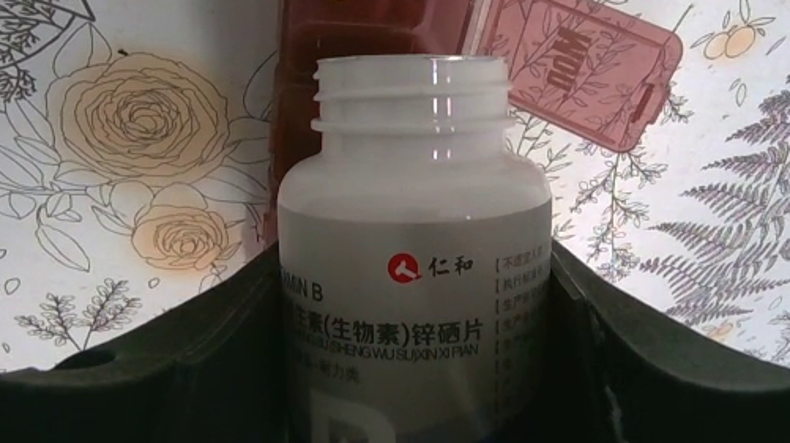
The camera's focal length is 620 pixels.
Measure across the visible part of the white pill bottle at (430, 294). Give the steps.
Real size ~ 4.5 cm
Opposite edges: (284, 294), (546, 294)
Size in pixels = 546 - 284 = 262 px
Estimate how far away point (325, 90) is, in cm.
10.3
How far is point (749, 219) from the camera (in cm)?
24.4
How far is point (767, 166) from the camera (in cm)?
22.3
